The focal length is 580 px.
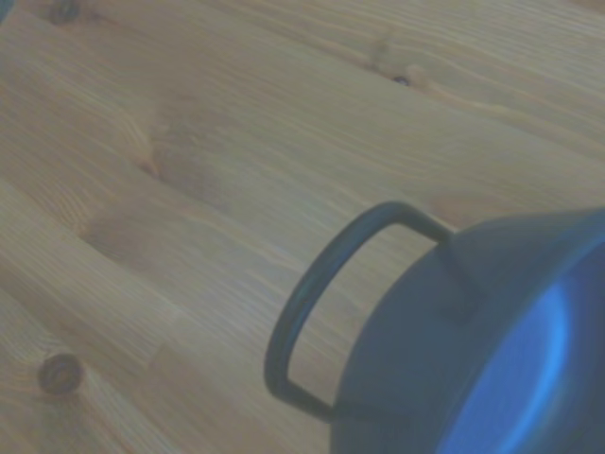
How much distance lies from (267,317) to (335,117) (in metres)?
0.10

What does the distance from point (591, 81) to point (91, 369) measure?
0.25 metres

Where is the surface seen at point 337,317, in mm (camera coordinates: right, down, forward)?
(15, 36, 241)

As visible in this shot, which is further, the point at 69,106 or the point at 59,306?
the point at 69,106

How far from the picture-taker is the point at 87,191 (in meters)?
0.31

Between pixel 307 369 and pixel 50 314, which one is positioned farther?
pixel 50 314

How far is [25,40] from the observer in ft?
1.19

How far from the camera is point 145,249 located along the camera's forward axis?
286 millimetres

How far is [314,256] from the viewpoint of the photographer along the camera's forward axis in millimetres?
253

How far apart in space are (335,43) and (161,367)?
0.564 feet

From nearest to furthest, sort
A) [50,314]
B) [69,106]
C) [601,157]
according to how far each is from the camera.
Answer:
[601,157] < [50,314] < [69,106]

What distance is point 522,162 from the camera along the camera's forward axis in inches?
9.08

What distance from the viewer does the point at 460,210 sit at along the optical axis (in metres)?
0.23

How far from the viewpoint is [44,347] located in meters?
0.29

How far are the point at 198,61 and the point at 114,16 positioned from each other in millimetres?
72

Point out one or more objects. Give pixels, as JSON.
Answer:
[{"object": "pot handle", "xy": [307, 293]}, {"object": "bowl", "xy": [492, 349]}]

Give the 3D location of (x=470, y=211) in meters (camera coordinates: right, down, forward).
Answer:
(0.068, -0.007, 0.233)

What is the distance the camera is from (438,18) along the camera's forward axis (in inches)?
10.28
